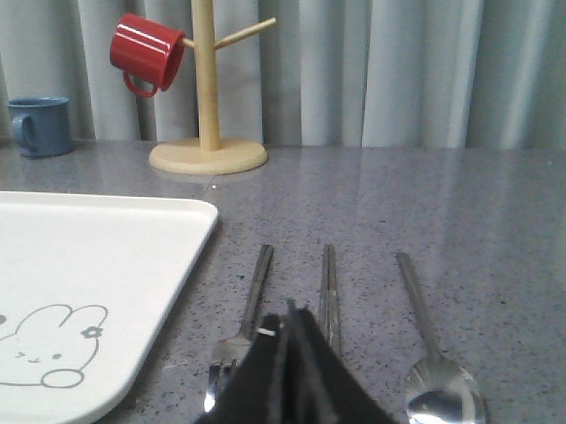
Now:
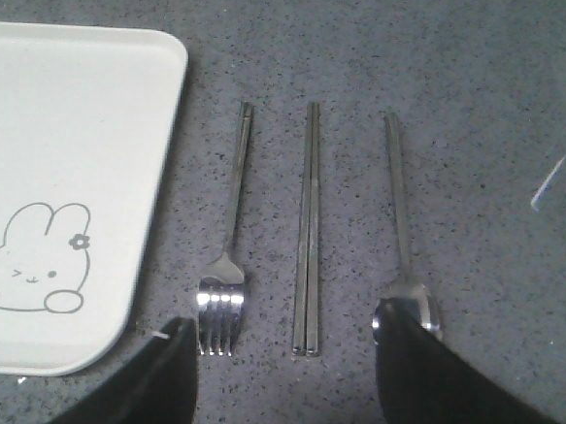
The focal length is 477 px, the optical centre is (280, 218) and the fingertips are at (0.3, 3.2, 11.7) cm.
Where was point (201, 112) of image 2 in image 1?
[225, 250]
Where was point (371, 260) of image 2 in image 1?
[397, 355]
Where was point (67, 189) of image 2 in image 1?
[89, 296]
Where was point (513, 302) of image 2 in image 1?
[563, 393]
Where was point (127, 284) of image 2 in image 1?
[133, 364]
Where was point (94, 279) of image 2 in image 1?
[100, 361]
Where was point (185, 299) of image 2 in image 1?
[194, 382]
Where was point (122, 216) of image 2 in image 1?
[139, 315]
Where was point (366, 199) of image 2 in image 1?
[386, 309]
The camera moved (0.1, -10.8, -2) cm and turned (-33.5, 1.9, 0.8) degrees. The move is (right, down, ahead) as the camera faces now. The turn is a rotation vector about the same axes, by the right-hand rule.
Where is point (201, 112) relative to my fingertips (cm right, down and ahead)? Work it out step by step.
Same point in image 1: (225, 250)
Lens distortion: small
With the camera's turn undone = (225, 250) rotated by (33.5, -1.9, -0.8) degrees = (197, -53)
Disparity in y = -53 - 112 = -165 px
Pixels from centre = -53 - 218 = -271 px
Depth = (focal length * move down - pixels from centre * move ahead) / disparity = (477 * (-10.8) - (-271) * (-2)) / (-165) = (-5151.6 - 542) / (-165) = -5693.6 / (-165) = 34.5 cm
Right of the camera = (x - centre x) * depth / focal length = (201 - 280) * 34.5 / 477 = -5.7 cm
Down from the camera = (y - centre y) * depth / focal length = (112 - 218) * 34.5 / 477 = -7.7 cm
Offset = (right, down, depth) - fingertips = (-5.7, -7.7, 34.5) - (0.3, 3.2, 11.7) = (-6.0, -10.9, 22.8) cm
Would closing now pinch that exact spot? no
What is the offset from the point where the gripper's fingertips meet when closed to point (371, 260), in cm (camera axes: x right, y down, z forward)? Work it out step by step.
Same point in image 1: (397, 355)
Lens distortion: small
With the camera's turn undone = (397, 355) rotated by (33.5, -1.9, -0.8) degrees = (381, 66)
Disparity in y = 66 - 260 = -194 px
Pixels from centre = 66 - 218 = -152 px
Depth = (focal length * move down - pixels from centre * move ahead) / disparity = (477 * (-10.8) - (-152) * (-2)) / (-194) = (-5151.6 - 304) / (-194) = -5455.6 / (-194) = 28.1 cm
Right of the camera = (x - centre x) * depth / focal length = (371 - 280) * 28.1 / 477 = 5.4 cm
Down from the camera = (y - centre y) * depth / focal length = (260 - 218) * 28.1 / 477 = 2.5 cm
Offset = (right, down, depth) - fingertips = (5.4, 2.5, 28.1) - (0.3, 3.2, 11.7) = (5.1, -0.7, 16.4) cm
Would closing now pinch that exact spot? no
